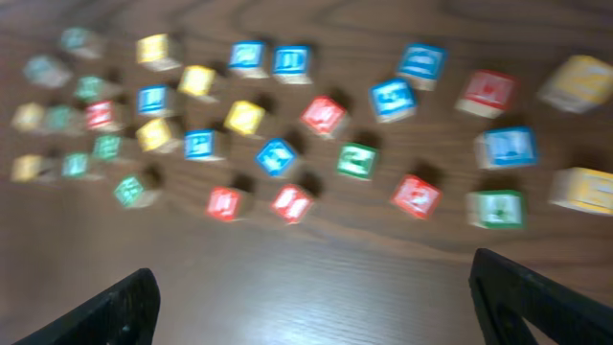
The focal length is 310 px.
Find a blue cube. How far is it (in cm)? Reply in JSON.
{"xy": [393, 100], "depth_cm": 28.8}
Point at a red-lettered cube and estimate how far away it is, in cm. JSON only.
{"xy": [416, 196], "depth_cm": 27.6}
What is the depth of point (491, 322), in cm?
8.5
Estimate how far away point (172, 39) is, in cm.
38.6
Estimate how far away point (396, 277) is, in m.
0.302
